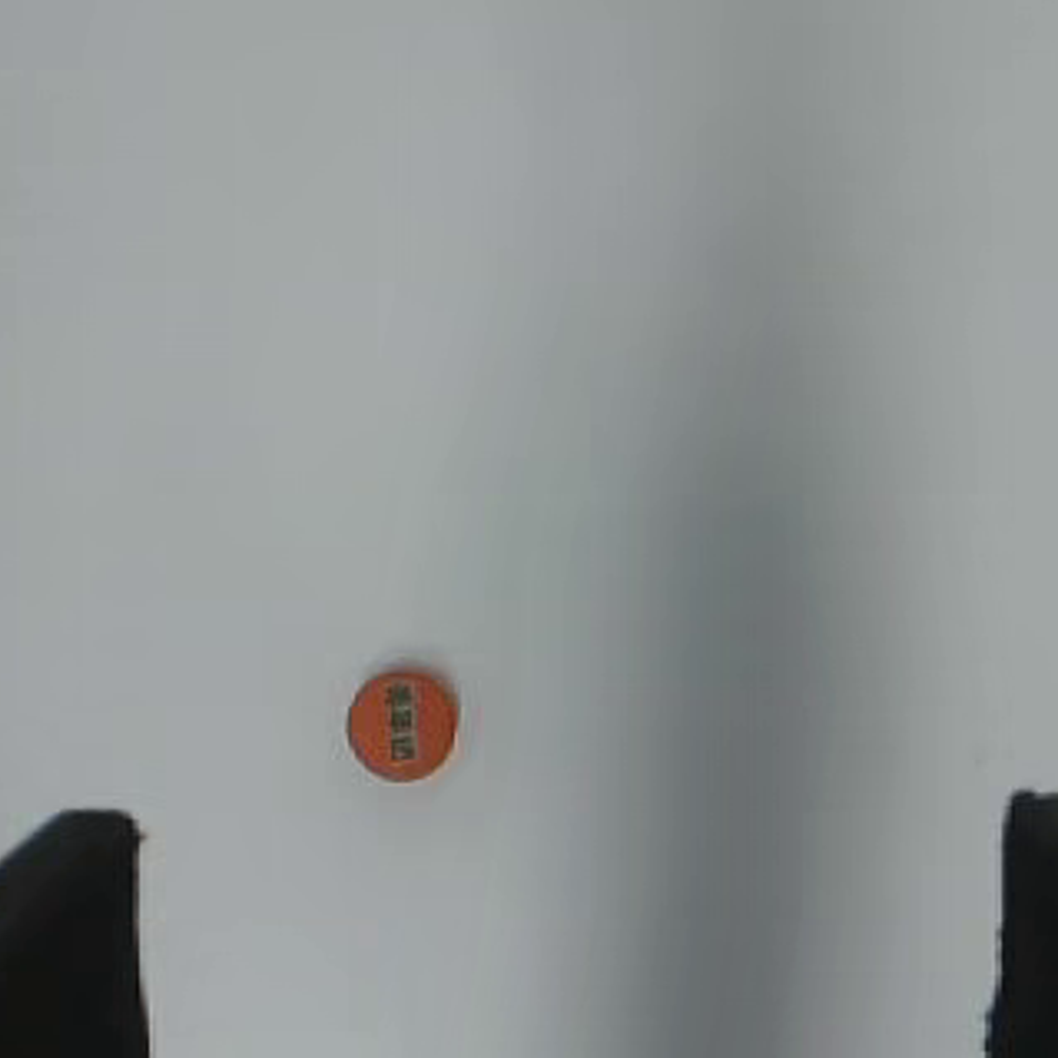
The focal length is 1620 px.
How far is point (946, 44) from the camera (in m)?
0.468
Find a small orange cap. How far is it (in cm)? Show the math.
Position in the image: (402, 721)
Edges: (402, 668), (402, 781)
Size in the image = 781 - 668 = 113 px
True size ≈ 3.0 cm
Depth = focal length × true size / size in the image = 1620 × 3.0 / 113 = 43.0 cm
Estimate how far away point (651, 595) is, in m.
0.441
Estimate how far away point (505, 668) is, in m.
0.436
